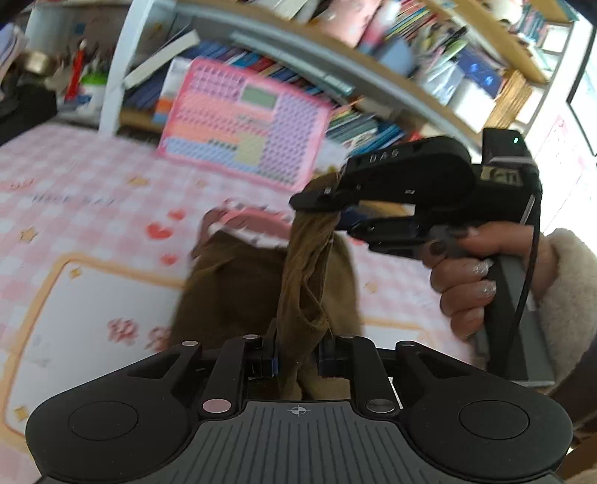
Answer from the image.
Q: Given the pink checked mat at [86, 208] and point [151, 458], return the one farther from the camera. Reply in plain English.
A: The farther one is the pink checked mat at [86, 208].
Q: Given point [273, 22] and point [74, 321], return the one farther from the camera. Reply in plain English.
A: The farther one is point [273, 22].
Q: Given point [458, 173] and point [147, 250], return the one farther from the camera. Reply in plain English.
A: The farther one is point [147, 250].
